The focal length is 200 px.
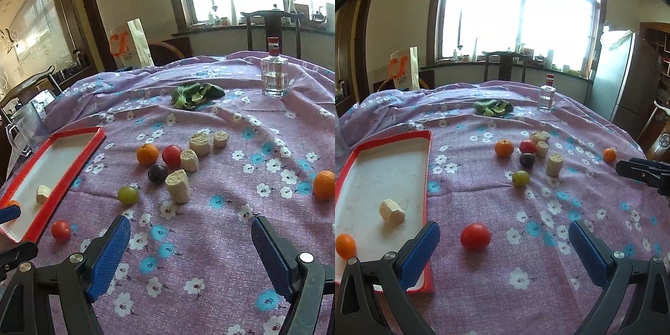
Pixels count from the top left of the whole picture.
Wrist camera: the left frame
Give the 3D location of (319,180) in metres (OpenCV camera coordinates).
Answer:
(0.177, 0.016, 0.178)

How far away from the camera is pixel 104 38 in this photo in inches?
60.40

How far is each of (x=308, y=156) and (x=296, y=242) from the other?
147mm

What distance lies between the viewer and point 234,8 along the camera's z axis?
1.101 metres

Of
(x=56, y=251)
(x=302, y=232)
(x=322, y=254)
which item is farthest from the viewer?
(x=56, y=251)

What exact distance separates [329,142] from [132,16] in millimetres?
2013

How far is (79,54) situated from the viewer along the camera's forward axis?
1.441 m

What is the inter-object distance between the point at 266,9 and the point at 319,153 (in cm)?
149.3

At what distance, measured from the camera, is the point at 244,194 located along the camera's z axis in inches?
8.87

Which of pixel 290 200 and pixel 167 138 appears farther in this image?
pixel 167 138

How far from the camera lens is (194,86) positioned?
450 mm

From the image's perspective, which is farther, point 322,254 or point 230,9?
point 230,9

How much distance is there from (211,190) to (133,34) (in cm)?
83.6

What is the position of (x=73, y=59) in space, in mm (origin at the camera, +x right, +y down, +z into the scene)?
(-879, -964, 1436)

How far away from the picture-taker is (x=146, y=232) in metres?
0.229

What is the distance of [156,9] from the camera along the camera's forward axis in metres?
1.354

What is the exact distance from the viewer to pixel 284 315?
0.114 metres
